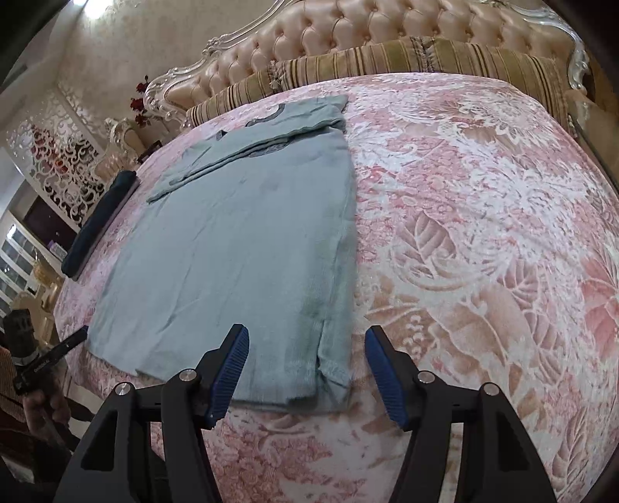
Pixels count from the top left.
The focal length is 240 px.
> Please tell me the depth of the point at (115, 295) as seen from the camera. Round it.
10 in
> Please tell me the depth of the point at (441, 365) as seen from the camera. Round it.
4 in
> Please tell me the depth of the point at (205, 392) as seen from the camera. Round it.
3 in
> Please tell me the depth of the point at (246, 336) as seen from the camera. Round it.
4 in
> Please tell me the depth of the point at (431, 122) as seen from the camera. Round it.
9 in
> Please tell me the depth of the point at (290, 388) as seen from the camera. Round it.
5 in
